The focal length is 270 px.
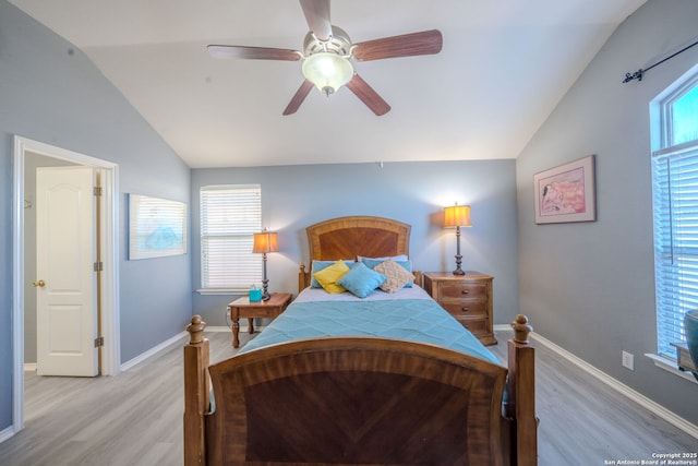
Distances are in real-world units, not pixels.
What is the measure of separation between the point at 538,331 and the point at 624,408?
4.49 ft

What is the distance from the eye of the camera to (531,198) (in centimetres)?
342

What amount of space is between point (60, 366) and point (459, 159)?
5085 mm

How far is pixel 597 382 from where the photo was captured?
7.87ft

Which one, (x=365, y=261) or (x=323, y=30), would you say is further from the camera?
(x=365, y=261)

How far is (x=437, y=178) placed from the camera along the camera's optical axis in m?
3.79

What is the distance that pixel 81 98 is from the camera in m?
2.38

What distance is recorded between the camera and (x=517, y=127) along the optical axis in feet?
10.6

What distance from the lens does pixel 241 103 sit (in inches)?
113

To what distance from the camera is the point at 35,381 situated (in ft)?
8.32

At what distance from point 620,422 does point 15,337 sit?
4.30 meters

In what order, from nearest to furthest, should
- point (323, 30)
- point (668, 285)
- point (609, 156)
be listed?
point (323, 30) < point (668, 285) < point (609, 156)

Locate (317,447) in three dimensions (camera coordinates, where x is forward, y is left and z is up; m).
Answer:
(1.20, 0.14, -0.96)

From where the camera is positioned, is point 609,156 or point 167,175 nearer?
point 609,156

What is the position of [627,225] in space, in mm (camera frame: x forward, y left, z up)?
(2232, -2326, 64)

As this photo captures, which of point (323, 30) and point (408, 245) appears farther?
point (408, 245)

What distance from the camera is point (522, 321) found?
3.86ft

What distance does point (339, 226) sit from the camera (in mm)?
3732

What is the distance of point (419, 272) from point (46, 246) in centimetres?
405

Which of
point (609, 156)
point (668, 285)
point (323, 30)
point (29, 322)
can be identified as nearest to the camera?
point (323, 30)

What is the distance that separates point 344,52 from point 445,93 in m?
1.64

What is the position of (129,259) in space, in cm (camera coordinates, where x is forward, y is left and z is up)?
(283, 233, -28)

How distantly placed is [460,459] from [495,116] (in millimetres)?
3246
